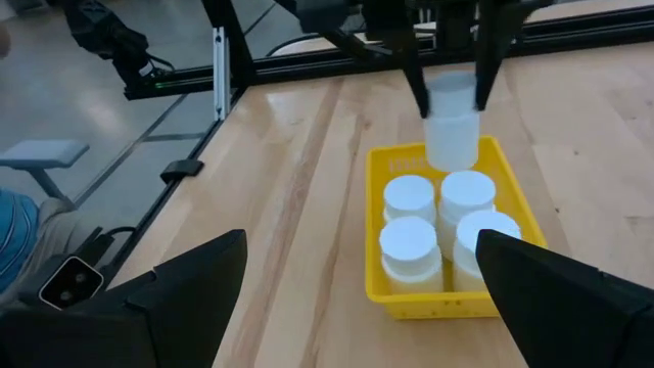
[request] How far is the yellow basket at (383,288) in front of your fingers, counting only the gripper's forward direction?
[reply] 8.5 cm
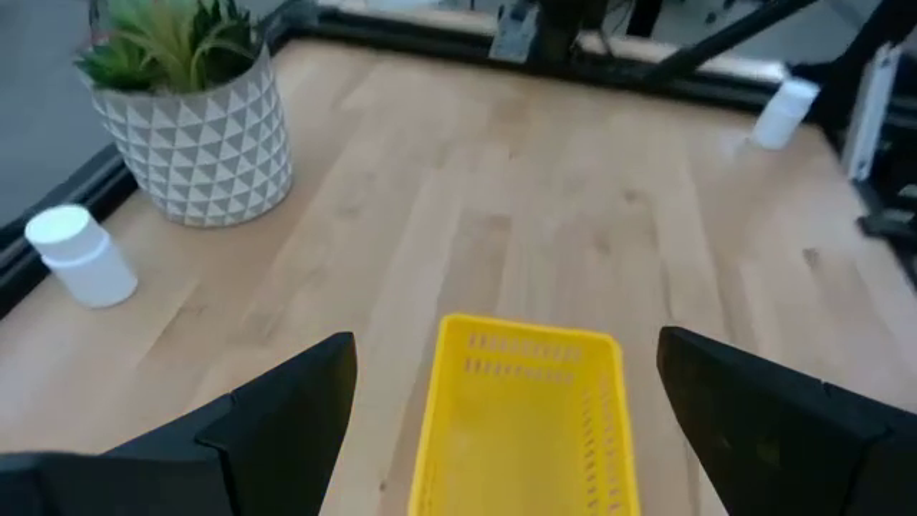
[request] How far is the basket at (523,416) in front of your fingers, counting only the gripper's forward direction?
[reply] 16.5 cm
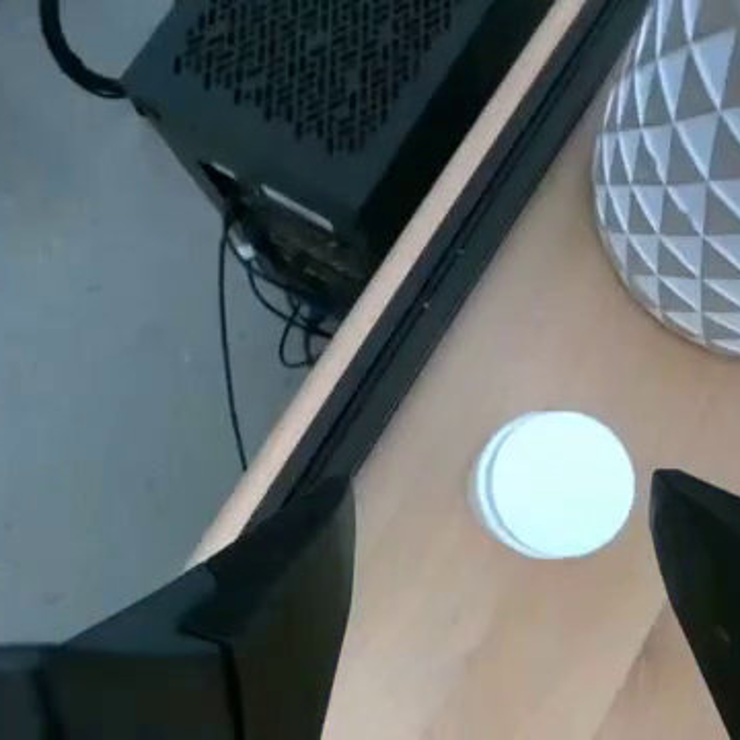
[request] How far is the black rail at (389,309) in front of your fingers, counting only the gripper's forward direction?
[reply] 11.5 cm
